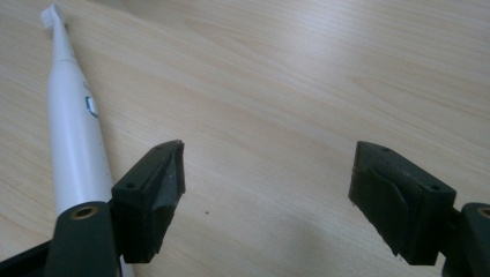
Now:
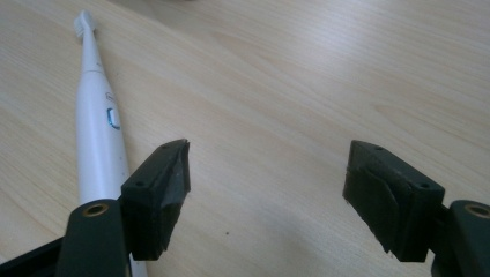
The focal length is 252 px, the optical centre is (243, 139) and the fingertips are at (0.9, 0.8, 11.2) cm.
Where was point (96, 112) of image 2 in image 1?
[70, 102]
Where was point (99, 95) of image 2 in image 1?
[74, 84]
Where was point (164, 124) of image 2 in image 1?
[138, 111]
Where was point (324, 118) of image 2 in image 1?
[301, 93]
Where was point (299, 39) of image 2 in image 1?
[276, 21]
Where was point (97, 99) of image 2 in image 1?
[71, 89]
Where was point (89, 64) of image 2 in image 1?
[61, 53]
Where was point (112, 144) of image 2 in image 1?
[87, 134]
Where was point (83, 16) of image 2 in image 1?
[53, 8]
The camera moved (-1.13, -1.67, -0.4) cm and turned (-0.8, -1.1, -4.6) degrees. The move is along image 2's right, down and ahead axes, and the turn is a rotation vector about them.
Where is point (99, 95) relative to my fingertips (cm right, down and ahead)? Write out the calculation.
In image 1: (74, 84)
Lens distortion: small
Without the rotation = (74, 84) rotated by (0.8, 1.1, 4.6) degrees = (85, 68)
Shift in y = 68 - 95 = -27 px
Pixels from centre = 68 - 139 = -71 px
Depth = (focal length * move down - pixels from centre * move ahead) / shift = (252 * (-1.67) - (-71) * (-0.4)) / (-27) = (-420.84 - 28.4) / (-27) = -449.24 / (-27) = 16.6 cm
Right of the camera = (x - centre x) * depth / focal length = (99 - 243) * 16.6 / 252 = -9.5 cm
Down from the camera = (y - centre y) * depth / focal length = (95 - 139) * 16.6 / 252 = -2.9 cm
Offset = (right, down, depth) - fingertips = (-9.5, -2.9, 16.6) - (0.9, 0.8, 11.2) = (-10.4, -3.7, 5.4) cm
Would the fingertips close on that exact spot? no
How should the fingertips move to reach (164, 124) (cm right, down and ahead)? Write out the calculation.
In image 1: (138, 111)
Lens distortion: small
Without the rotation = (138, 111) rotated by (0.8, 1.1, 4.6) degrees = (146, 100)
Shift in y = 100 - 124 = -24 px
Pixels from centre = 100 - 139 = -39 px
Depth = (focal length * move down - pixels from centre * move ahead) / shift = (252 * (-1.67) - (-39) * (-0.4)) / (-24) = (-420.84 - 15.6) / (-24) = -436.44 / (-24) = 18.2 cm
Right of the camera = (x - centre x) * depth / focal length = (164 - 243) * 18.2 / 252 = -5.7 cm
Down from the camera = (y - centre y) * depth / focal length = (124 - 139) * 18.2 / 252 = -1.1 cm
Offset = (right, down, depth) - fingertips = (-5.7, -1.1, 18.2) - (0.9, 0.8, 11.2) = (-6.6, -1.9, 7.0) cm
Would the fingertips close on that exact spot? no
